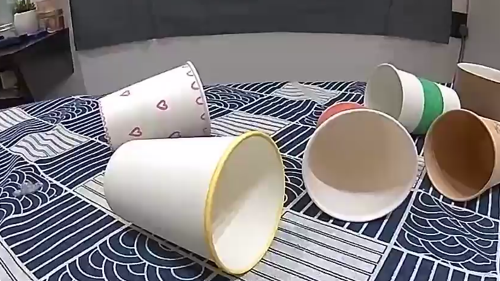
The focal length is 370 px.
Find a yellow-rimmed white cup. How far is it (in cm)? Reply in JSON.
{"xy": [210, 197], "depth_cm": 16.4}
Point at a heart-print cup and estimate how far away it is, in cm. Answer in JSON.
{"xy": [166, 104], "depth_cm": 31.0}
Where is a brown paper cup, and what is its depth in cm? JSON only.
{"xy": [472, 153], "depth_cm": 27.9}
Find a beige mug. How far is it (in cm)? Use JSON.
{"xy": [492, 93], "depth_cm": 35.5}
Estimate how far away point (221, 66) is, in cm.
102.5
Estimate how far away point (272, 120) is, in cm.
40.2
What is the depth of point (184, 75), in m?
0.317
